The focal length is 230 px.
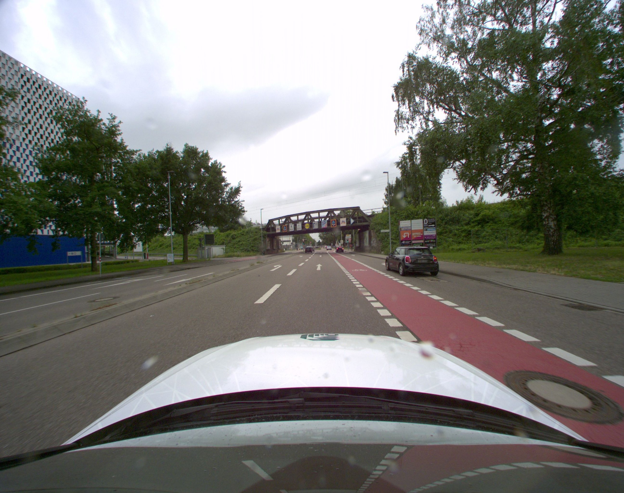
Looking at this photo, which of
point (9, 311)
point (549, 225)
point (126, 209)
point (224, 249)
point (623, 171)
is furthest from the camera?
point (224, 249)

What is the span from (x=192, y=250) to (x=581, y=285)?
235 feet

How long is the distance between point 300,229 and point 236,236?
18.6m

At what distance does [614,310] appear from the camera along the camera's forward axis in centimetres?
504

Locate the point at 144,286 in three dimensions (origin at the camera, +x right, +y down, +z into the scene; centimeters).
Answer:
(-767, 184, 1041)

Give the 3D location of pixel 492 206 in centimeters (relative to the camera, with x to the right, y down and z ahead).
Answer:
(2226, -476, 2943)

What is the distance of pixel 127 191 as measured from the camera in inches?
1005

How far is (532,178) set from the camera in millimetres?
15008

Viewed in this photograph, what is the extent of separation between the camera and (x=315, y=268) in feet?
51.8

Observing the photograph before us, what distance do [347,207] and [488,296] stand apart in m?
38.7

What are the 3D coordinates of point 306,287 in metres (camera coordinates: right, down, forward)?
(-0.35, 1.52, 8.51)

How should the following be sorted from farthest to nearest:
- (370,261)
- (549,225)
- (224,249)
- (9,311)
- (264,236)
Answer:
(264,236) → (224,249) → (370,261) → (549,225) → (9,311)

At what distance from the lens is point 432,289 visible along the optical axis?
7727mm

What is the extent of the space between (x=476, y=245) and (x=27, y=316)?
30.2m

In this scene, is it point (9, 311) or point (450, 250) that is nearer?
point (9, 311)

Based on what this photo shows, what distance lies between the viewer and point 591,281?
24.0 ft

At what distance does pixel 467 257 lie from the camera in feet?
55.0

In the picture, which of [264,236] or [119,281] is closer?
[119,281]

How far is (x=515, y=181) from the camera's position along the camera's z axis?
14.8 meters

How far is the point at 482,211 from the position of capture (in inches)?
1143

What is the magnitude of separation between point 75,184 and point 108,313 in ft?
73.5

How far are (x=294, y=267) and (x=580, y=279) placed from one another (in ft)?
45.5
